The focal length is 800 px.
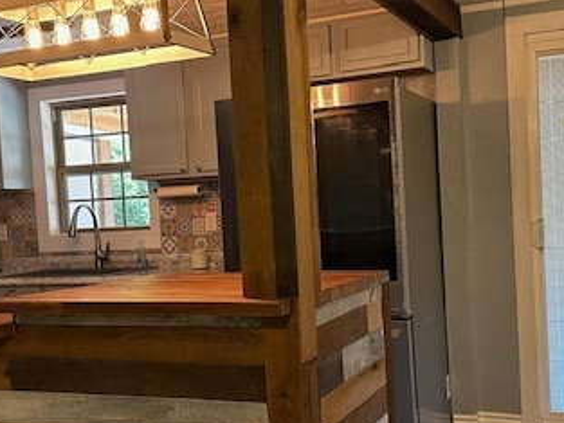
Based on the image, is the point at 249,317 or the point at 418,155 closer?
the point at 249,317

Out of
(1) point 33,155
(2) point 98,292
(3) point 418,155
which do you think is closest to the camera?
(2) point 98,292

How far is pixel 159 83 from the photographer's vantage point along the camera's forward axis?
4533 millimetres

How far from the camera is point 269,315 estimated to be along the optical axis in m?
1.96

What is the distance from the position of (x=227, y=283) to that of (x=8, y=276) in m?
2.66

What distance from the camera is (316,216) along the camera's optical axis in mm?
2141

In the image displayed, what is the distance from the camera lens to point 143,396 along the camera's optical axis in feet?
7.04

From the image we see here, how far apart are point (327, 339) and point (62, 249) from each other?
133 inches

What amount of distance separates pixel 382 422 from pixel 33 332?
117 centimetres

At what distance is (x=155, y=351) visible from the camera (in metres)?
2.12

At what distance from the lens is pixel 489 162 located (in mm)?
4153

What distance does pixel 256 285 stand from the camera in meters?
2.03

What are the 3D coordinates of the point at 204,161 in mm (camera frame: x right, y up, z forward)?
(-440, 283, 4506)

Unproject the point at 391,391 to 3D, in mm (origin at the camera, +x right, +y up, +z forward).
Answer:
(380, -626, 2747)

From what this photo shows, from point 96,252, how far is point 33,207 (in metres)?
0.61

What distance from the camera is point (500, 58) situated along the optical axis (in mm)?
4114

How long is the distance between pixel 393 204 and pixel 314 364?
163cm

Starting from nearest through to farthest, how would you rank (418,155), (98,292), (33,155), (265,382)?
(265,382), (98,292), (418,155), (33,155)

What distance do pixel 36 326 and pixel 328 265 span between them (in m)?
1.74

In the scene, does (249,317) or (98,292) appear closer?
(249,317)

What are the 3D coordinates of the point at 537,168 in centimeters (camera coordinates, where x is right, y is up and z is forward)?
(129, 22, 408)

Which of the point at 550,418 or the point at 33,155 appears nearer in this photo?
the point at 550,418

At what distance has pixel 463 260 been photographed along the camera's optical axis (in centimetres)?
421
